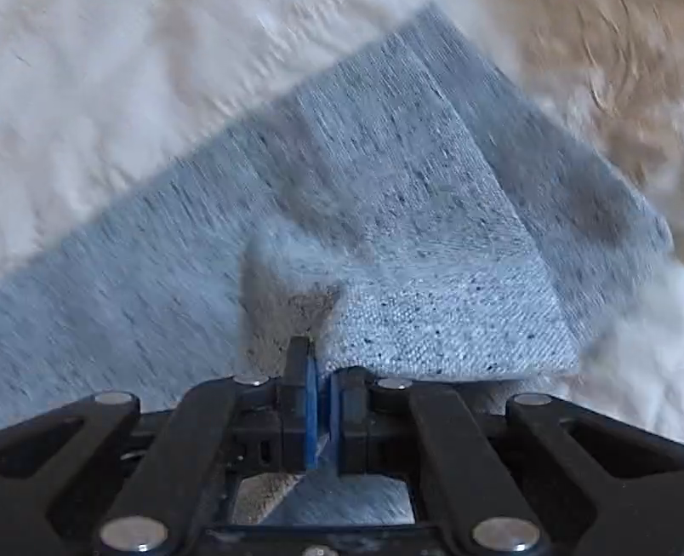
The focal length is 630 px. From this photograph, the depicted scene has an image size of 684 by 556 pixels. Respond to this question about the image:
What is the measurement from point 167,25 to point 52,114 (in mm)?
75

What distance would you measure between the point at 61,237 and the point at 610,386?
8.95 inches

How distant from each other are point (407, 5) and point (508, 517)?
0.737 ft

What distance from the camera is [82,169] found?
0.28 m

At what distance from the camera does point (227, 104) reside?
0.26 metres

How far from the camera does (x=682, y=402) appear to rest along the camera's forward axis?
0.567 feet

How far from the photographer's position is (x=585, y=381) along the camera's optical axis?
0.17 m

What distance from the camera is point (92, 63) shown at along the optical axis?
0.29m

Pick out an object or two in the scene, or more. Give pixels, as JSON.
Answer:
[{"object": "pants", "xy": [443, 218]}]

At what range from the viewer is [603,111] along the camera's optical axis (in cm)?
20.6

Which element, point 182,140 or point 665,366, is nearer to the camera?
point 665,366

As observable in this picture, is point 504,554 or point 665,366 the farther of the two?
point 665,366

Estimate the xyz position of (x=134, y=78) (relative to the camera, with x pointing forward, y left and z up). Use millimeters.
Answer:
(282, 99, 94)

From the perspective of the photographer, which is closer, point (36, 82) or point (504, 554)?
point (504, 554)

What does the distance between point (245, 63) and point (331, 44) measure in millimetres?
41

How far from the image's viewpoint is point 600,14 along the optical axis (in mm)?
208

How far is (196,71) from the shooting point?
271mm

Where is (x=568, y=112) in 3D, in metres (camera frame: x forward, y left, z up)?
(0.212, -0.082, 0.057)
